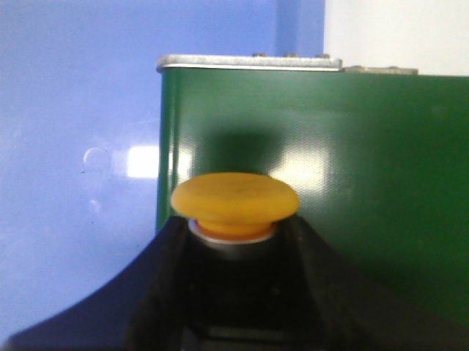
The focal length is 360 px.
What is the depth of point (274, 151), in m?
0.149
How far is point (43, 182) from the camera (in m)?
0.220
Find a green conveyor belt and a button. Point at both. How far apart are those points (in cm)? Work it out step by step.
Green conveyor belt: pixel (352, 183), depth ≈ 14.8 cm
Button: pixel (234, 199), depth ≈ 11.0 cm
Difference in the image plane ≈ 4.8 cm
Depth difference = 14.8 - 11.0 = 3.8 cm
Distance = sqrt(difference in the image plane^2 + depth difference^2) = sqrt(4.8^2 + 3.8^2) = 6.1 cm
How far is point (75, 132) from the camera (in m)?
0.219
